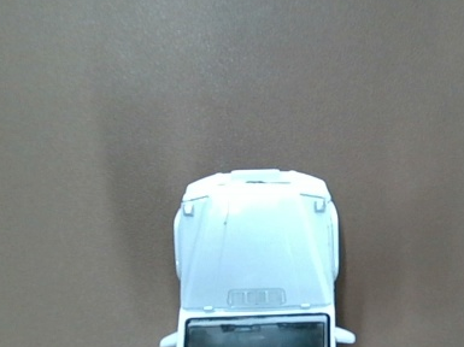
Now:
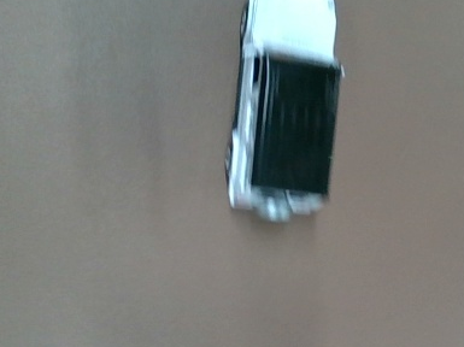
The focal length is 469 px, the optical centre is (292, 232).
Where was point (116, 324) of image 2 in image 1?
out of view
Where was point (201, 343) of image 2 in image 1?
out of view
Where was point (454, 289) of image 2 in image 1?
out of view
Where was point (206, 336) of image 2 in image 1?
out of view
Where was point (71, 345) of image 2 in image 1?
out of view
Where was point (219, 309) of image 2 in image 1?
out of view
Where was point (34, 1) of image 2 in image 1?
out of view
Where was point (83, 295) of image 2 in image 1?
out of view
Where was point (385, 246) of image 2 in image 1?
out of view
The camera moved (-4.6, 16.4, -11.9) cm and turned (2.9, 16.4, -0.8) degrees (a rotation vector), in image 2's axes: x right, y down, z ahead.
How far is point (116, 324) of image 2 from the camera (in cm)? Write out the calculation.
In image 1: out of view, so can't triangulate
Estimated depth ≈ 26.9 cm
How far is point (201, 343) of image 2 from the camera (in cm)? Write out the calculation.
In image 1: out of view, so can't triangulate
Estimated depth ≈ 28.5 cm
